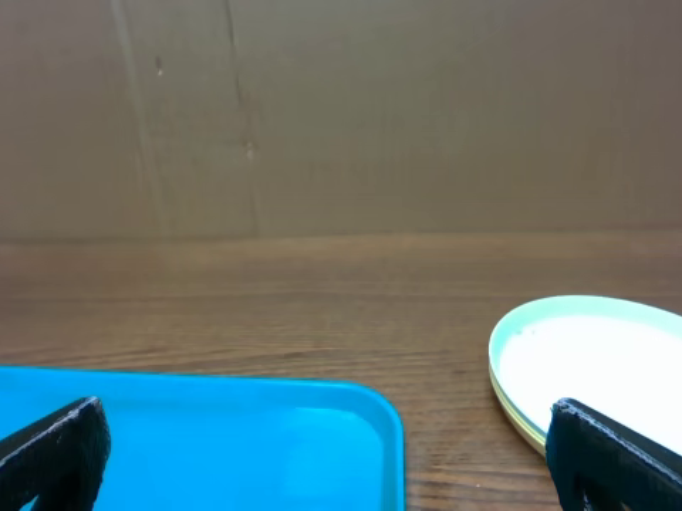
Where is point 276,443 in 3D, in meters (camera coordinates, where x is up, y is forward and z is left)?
(-0.129, 0.315, 0.045)

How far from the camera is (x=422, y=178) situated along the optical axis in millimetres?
596

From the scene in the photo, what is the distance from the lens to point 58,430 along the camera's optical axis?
7.7 centimetres

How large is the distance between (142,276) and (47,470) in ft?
1.722

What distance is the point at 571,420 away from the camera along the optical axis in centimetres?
8.8

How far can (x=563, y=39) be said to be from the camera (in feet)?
1.692

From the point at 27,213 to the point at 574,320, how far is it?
72.8 centimetres

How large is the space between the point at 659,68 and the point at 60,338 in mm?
703

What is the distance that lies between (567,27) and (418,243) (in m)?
0.293

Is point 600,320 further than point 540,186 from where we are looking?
No

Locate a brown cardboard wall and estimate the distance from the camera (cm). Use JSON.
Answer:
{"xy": [300, 115], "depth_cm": 57.5}

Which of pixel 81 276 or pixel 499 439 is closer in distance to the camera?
pixel 499 439

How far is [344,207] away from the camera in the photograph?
0.621 metres

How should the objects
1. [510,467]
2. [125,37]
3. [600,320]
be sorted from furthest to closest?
1. [125,37]
2. [600,320]
3. [510,467]

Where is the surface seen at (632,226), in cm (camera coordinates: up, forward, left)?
(3.7, 59.9, -37.4)

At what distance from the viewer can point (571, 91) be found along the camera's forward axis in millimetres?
538

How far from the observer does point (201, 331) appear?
0.446 meters

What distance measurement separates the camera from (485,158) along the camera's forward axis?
578 mm
